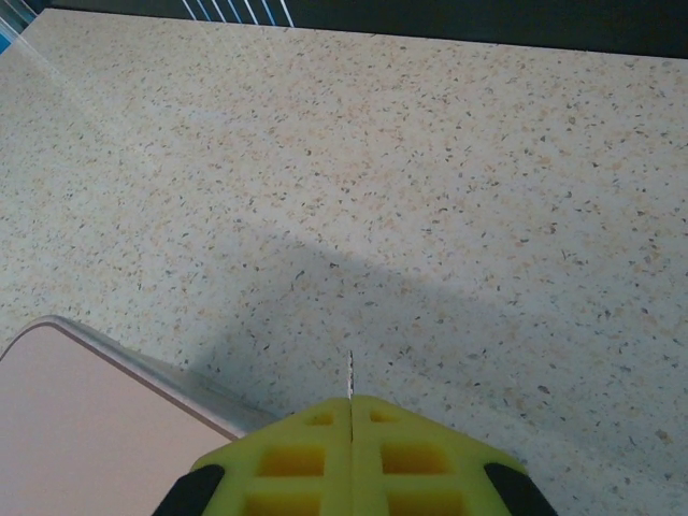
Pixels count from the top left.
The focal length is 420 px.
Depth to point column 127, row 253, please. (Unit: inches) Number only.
10.5
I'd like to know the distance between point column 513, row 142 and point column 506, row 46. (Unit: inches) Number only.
2.9
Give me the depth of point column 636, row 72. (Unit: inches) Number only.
8.5
